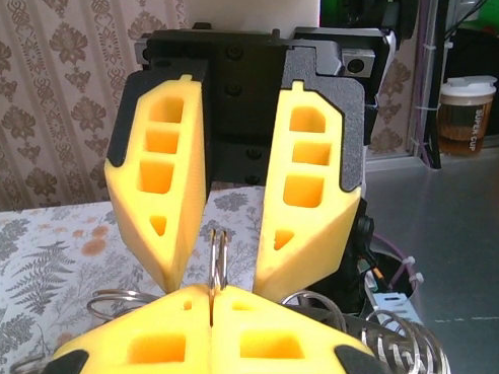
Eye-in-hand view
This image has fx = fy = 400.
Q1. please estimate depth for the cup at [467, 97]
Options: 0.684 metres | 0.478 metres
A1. 0.684 metres

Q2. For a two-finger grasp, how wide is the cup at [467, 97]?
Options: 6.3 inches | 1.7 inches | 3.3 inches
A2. 3.3 inches

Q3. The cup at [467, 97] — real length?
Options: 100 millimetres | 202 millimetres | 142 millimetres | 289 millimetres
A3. 142 millimetres

